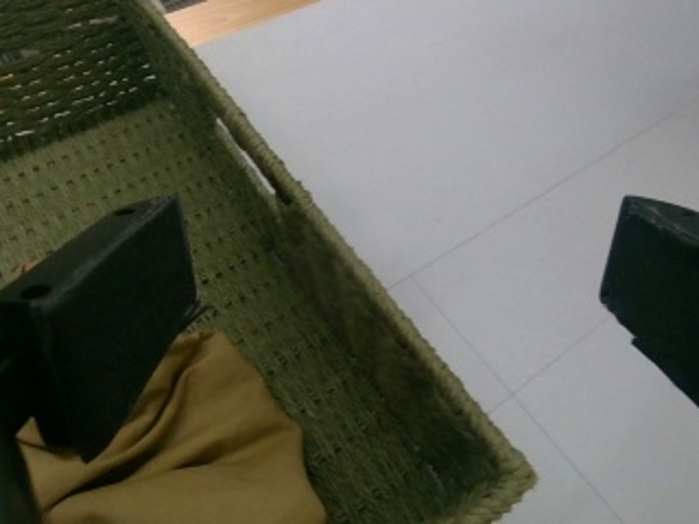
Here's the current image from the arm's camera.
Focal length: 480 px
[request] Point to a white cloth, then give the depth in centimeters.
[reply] Not in this picture.
